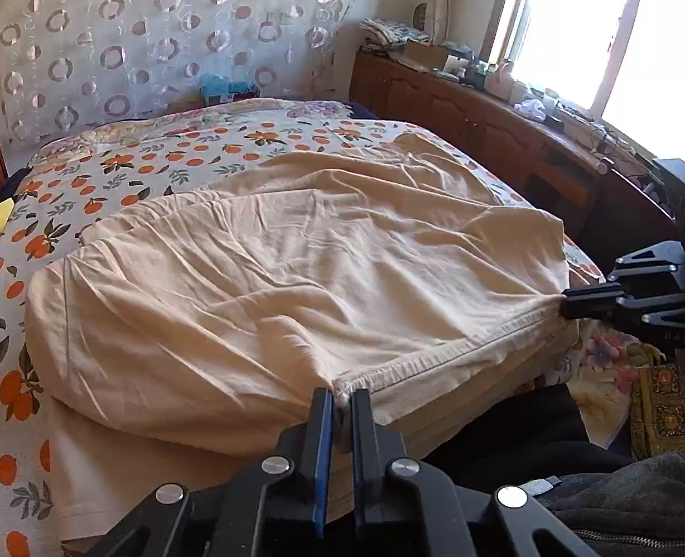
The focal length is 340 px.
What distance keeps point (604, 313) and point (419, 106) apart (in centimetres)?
181.8

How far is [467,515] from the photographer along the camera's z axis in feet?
0.184

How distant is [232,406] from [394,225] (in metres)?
0.203

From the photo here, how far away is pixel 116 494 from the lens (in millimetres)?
115

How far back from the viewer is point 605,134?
113.9 centimetres

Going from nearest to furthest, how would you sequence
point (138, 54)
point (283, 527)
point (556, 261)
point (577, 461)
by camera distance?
point (283, 527)
point (577, 461)
point (556, 261)
point (138, 54)

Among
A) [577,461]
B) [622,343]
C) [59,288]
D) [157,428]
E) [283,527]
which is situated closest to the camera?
[283,527]

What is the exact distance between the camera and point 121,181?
31.5cm

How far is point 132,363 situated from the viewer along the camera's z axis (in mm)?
132

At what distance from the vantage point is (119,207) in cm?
28.0

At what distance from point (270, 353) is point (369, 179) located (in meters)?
0.224

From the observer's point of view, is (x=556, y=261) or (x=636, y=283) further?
(x=556, y=261)

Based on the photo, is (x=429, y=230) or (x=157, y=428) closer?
(x=157, y=428)

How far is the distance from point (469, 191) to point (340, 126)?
241mm

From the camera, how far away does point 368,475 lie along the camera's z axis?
69 mm

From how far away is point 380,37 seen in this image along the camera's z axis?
172.3cm

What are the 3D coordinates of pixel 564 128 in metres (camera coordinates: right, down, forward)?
(1.084, -0.775, 1.321)

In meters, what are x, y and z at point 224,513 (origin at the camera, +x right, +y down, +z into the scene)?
(-0.025, 0.048, 0.056)

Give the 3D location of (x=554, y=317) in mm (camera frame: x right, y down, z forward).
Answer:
(154, 24, 214)

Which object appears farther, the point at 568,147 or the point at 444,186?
the point at 568,147

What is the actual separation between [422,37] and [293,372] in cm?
227.0

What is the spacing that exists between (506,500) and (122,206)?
358 mm

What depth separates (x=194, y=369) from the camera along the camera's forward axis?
5.25 inches
